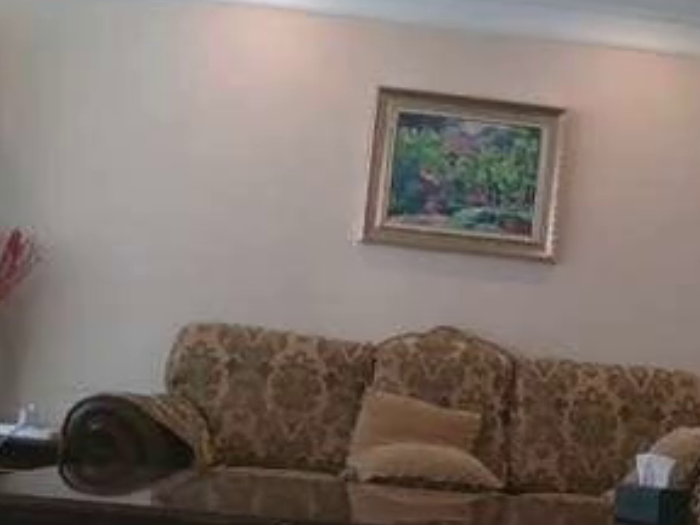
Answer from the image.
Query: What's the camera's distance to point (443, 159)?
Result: The camera's distance to point (443, 159) comes out to 3.93m.
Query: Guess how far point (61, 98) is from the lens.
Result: Looking through the camera, point (61, 98) is about 4.07m away.
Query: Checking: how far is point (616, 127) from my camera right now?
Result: The range from the camera to point (616, 127) is 3.91m.
